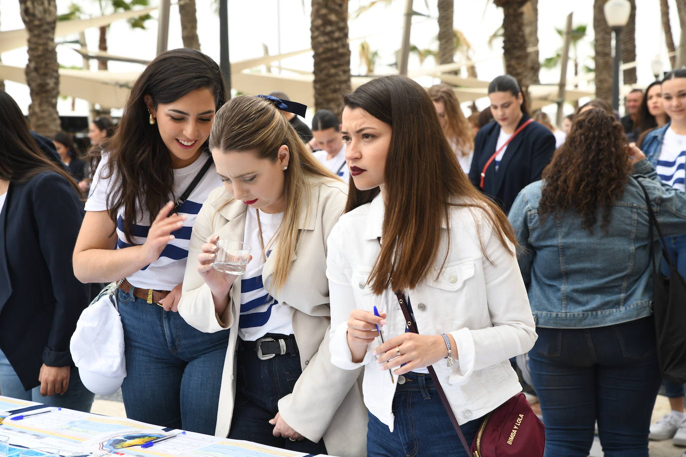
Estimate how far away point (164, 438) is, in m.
1.912
